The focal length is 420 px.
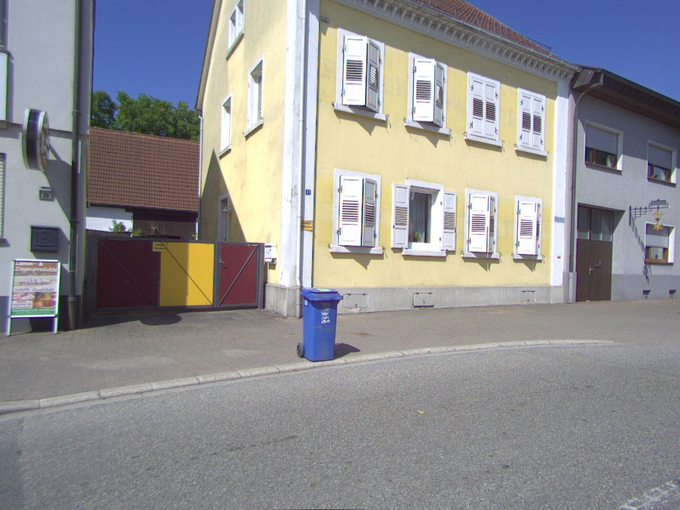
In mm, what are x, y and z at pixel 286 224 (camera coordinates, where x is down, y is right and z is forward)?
(-628, -1160, 8954)

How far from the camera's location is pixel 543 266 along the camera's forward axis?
44.1 feet

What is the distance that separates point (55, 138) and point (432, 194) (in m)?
8.42

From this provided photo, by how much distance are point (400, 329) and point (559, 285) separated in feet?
26.8

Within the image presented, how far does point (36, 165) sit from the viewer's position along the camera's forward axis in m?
6.23

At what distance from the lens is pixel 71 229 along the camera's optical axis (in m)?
6.82

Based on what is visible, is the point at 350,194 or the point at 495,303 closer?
the point at 350,194

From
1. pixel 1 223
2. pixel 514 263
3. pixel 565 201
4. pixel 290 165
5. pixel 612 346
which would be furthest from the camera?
pixel 565 201

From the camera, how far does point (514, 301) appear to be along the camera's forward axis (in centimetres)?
1256

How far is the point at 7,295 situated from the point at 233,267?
168 inches

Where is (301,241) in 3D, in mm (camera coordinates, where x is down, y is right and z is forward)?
(-282, -844, 9090)

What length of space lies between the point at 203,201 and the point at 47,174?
9.39m

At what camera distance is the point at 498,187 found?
12384mm

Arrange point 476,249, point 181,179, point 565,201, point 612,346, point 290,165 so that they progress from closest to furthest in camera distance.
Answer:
point 612,346, point 290,165, point 476,249, point 565,201, point 181,179

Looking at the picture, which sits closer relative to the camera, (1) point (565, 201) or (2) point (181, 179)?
(1) point (565, 201)

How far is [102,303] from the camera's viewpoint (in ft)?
26.8

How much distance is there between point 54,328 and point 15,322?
54cm

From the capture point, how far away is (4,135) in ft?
20.7

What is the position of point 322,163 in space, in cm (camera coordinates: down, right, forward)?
(-198, -40, 942)

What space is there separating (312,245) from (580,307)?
8029mm

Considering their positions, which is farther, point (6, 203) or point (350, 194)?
point (350, 194)

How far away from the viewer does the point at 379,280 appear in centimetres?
1021

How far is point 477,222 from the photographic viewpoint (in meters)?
11.7
